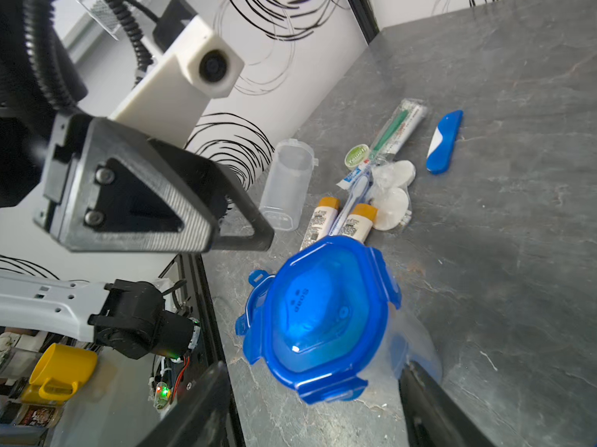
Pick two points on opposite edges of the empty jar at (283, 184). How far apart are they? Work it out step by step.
True size ≈ 7.8 cm
Opposite edges: (266, 179), (307, 191)
Size in the image = √((307 − 266)² + (191 − 179)²) = 43 px
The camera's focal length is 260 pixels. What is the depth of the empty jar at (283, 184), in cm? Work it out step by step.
Depth = focal length × true size / size in the image = 260 × 7.8 / 43 = 47.2 cm
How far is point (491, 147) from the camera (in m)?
0.300
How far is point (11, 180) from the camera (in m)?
0.188
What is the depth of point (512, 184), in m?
0.264
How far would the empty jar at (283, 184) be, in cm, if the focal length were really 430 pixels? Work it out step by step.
Depth = focal length × true size / size in the image = 430 × 7.8 / 43 = 78.0 cm
